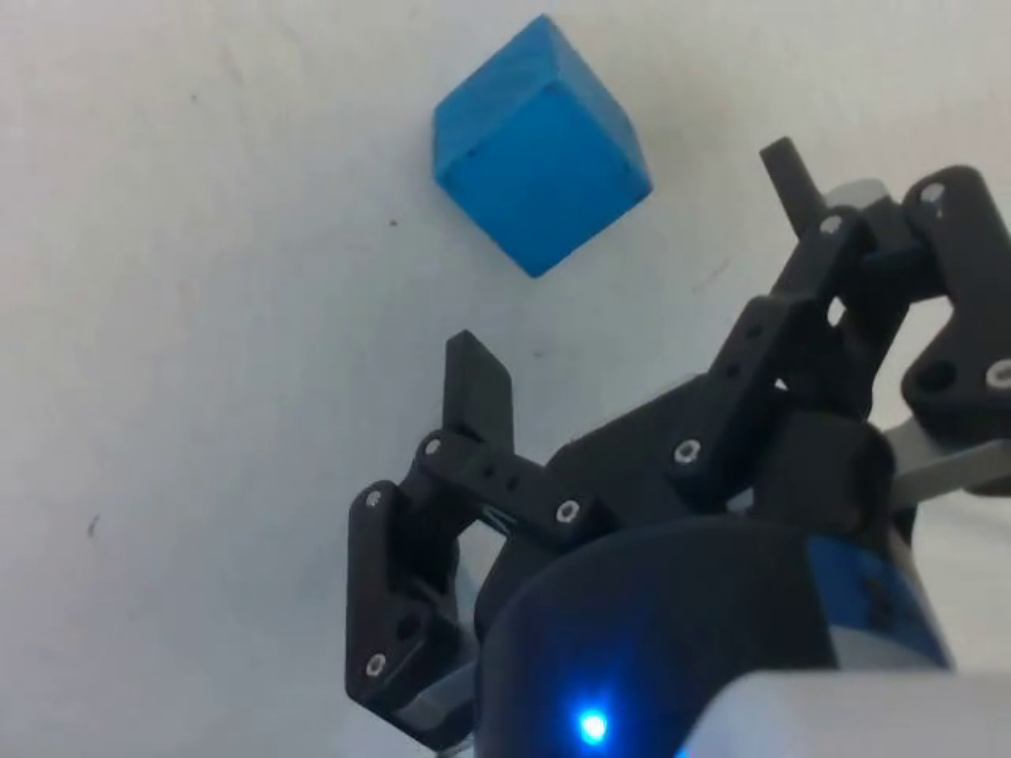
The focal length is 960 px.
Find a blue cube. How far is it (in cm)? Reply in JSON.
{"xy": [539, 157], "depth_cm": 28.6}
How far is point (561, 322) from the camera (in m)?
0.387
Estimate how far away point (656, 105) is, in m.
0.330
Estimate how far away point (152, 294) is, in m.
0.368
